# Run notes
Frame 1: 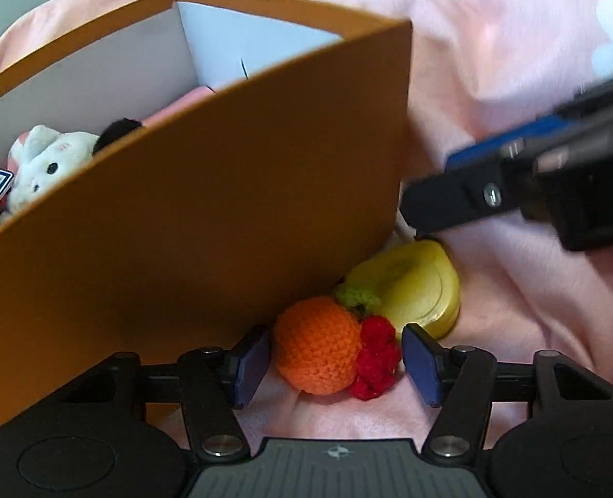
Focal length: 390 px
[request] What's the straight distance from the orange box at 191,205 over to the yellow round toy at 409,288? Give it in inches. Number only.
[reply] 4.1
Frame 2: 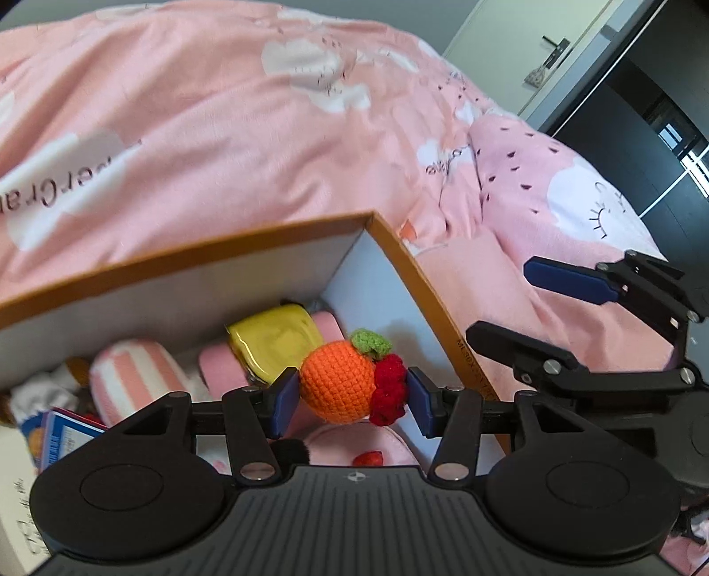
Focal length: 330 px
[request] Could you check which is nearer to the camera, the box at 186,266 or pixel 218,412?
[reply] pixel 218,412
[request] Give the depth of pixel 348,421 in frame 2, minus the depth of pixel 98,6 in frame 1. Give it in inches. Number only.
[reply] -9.5
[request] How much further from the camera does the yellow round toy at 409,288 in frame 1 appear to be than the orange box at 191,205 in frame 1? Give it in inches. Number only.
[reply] 2.5
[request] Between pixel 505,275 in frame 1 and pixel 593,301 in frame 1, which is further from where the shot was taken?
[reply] pixel 505,275 in frame 1
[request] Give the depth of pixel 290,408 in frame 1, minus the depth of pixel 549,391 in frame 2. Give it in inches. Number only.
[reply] 1.8
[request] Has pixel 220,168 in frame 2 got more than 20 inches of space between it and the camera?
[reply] no
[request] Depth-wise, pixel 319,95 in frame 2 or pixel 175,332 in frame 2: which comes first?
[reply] pixel 175,332 in frame 2
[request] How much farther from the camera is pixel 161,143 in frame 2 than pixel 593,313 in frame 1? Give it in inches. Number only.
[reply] 3.5
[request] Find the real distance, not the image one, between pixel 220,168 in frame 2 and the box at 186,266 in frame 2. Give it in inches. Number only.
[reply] 5.6
